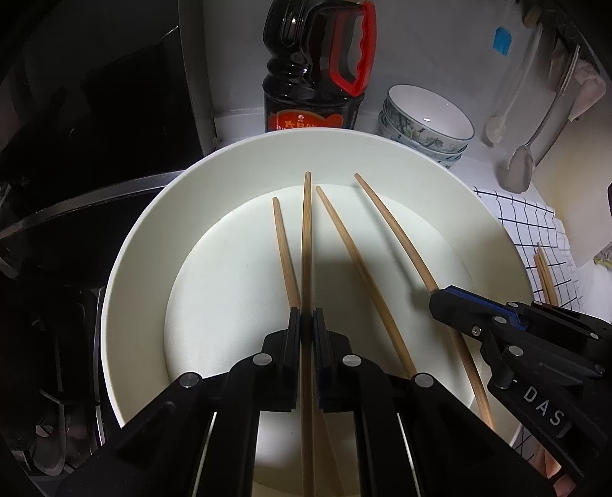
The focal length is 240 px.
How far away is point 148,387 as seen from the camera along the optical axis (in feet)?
0.32

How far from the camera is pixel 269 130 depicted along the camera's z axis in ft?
0.69

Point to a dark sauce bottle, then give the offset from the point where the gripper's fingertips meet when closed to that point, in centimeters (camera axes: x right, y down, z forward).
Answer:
[314, 77], offset (0.7, -18.6, 2.6)

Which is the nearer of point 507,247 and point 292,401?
point 292,401

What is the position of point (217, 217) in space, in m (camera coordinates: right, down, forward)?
(-0.073, -0.032, 0.182)

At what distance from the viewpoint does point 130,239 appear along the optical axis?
11.0 centimetres

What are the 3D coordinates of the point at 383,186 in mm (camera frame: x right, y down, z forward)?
(73, -65, 207)

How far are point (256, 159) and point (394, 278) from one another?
0.14 meters

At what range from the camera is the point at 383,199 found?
213mm

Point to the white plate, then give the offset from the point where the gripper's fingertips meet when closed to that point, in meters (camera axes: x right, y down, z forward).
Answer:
(134, 268), offset (-0.104, -0.027, -0.016)

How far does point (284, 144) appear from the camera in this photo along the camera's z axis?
0.567ft

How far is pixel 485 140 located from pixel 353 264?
40.2cm

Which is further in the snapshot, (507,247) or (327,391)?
(507,247)

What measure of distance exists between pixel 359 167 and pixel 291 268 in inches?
4.35

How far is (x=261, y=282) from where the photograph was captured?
165mm

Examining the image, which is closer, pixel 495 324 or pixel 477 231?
pixel 495 324

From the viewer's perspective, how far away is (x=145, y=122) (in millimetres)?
169

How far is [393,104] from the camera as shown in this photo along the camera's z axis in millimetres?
201

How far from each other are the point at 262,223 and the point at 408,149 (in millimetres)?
140
